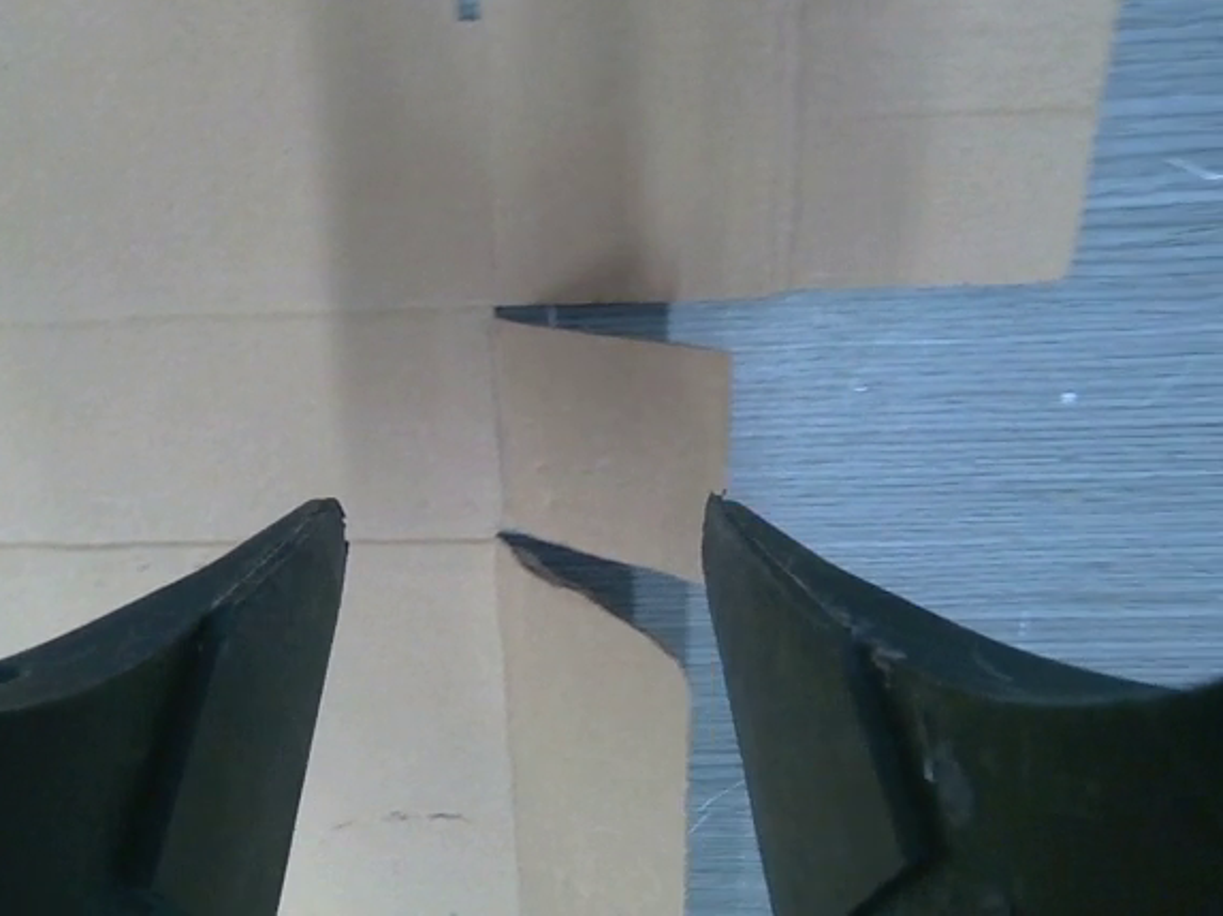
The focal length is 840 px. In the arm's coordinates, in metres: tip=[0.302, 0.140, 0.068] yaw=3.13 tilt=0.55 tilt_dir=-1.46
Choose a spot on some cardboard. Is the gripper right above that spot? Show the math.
Cardboard: pixel (205, 195)
Going straight down, the gripper lands at: (537, 411)
Error right in the image ≈ -0.076 m
Error up in the image ≈ 0.050 m
Image right, in the arm's axes = (cos(yaw), sin(yaw)) = (cos(3.13), sin(3.13)) = (-1.000, 0.012)
Image up, in the arm's axes = (-sin(yaw), cos(yaw)) = (-0.012, -1.000)
Move = error right * image right + error up * image up = -0.076 * (-1.000, 0.012) + 0.050 * (-0.012, -1.000) = (0.075, -0.051) m
Target = tip + move = (0.302, 0.140) + (0.075, -0.051) = (0.377, 0.089) m
Distance to move = sqrt(0.075^2 + (-0.051)^2) = 0.091 m
Lined up (within 0.02 m)? 0.091 >= 0.02, so no
